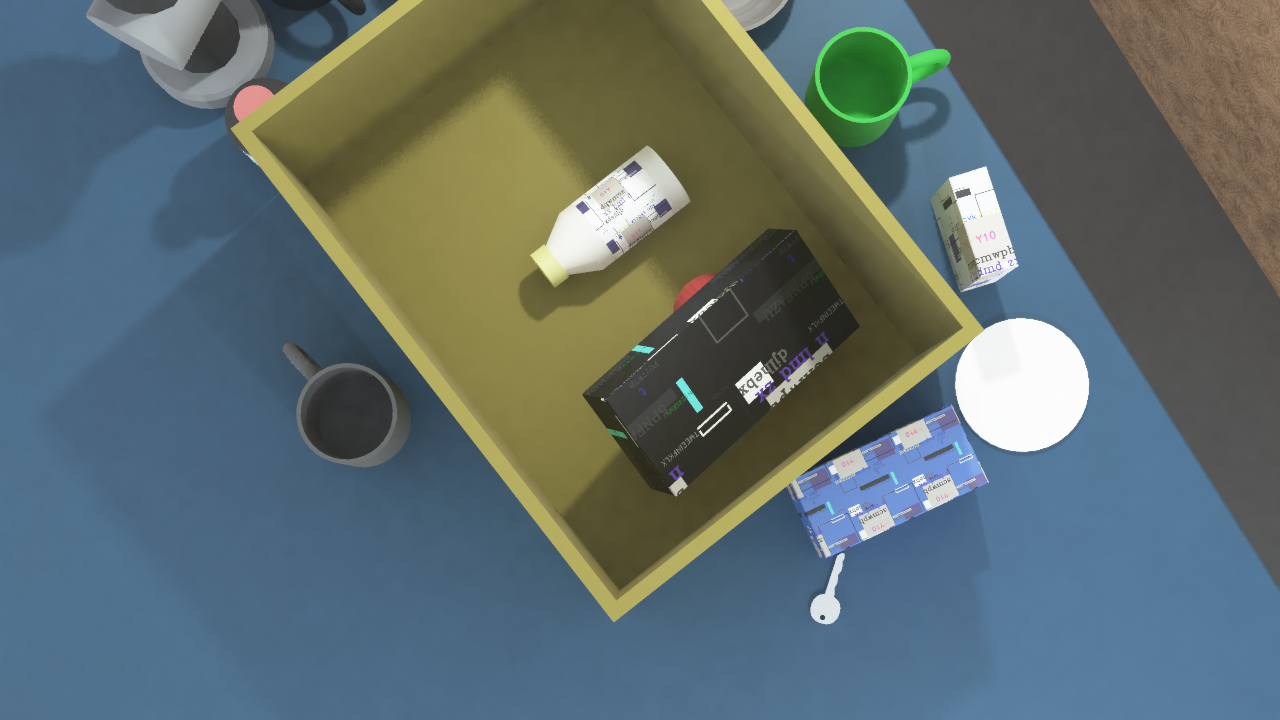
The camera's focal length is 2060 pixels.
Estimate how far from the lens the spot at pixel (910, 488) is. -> 4.8 ft
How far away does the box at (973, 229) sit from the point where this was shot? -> 4.7 ft
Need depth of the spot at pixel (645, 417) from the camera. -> 4.6 ft
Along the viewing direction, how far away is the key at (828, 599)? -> 5.0 ft
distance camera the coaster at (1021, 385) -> 5.0 ft
